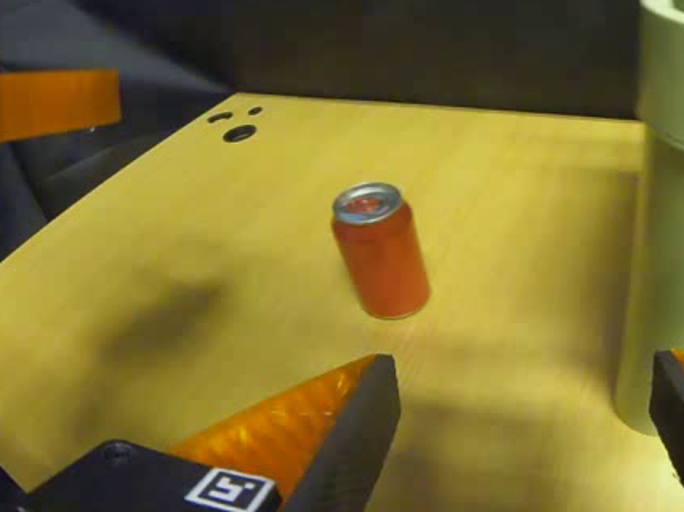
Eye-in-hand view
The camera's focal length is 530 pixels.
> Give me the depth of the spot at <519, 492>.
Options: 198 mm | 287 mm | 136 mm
287 mm
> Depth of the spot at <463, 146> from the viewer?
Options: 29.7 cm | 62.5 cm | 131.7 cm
62.5 cm
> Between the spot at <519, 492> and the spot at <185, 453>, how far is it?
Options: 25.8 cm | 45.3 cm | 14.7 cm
25.8 cm
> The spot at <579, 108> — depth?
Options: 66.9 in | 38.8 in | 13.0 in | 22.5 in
22.5 in
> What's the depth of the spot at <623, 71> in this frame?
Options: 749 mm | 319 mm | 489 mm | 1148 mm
489 mm
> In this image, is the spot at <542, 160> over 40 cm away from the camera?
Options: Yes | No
Yes
